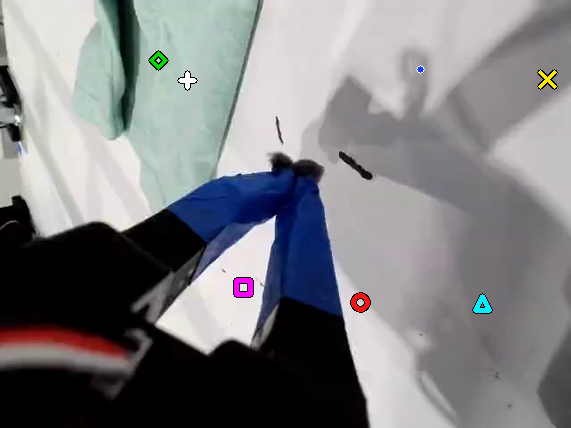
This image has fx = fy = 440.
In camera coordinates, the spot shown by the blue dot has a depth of 137 mm.
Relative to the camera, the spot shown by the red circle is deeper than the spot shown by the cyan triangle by 41 mm.
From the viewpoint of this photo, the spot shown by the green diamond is 247 mm away.
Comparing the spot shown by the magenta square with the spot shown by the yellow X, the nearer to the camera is the spot shown by the yellow X.
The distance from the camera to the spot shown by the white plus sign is 229 mm.
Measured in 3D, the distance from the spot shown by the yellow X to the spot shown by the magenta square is 183 mm.
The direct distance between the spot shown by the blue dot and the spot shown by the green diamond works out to 162 mm.
